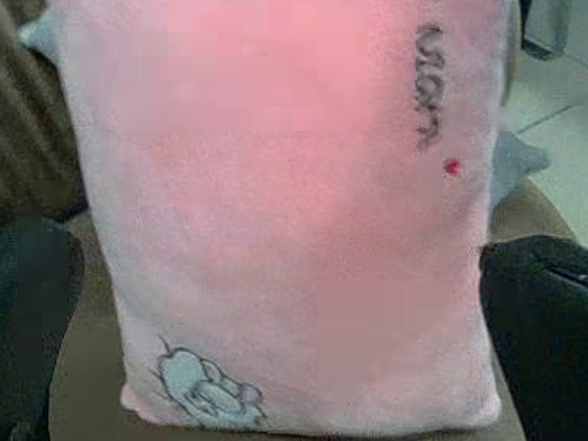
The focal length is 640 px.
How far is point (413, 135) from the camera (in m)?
0.318
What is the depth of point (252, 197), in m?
0.339
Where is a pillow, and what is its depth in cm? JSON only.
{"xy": [277, 3], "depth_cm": 30.0}
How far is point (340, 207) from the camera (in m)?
0.335
